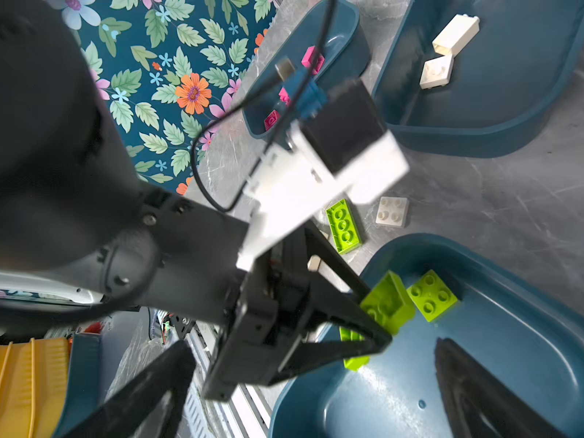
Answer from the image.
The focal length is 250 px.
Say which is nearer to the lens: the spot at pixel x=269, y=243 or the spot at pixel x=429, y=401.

Pretty sure it's the spot at pixel x=269, y=243.

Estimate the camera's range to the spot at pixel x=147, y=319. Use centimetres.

Roughly 60.5 centimetres from the viewpoint.

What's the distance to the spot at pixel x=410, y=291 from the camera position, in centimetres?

That's 22.1 centimetres.

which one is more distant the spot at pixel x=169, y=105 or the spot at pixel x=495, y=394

I think the spot at pixel x=169, y=105.

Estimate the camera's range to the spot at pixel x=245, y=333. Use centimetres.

That's 11.2 centimetres.

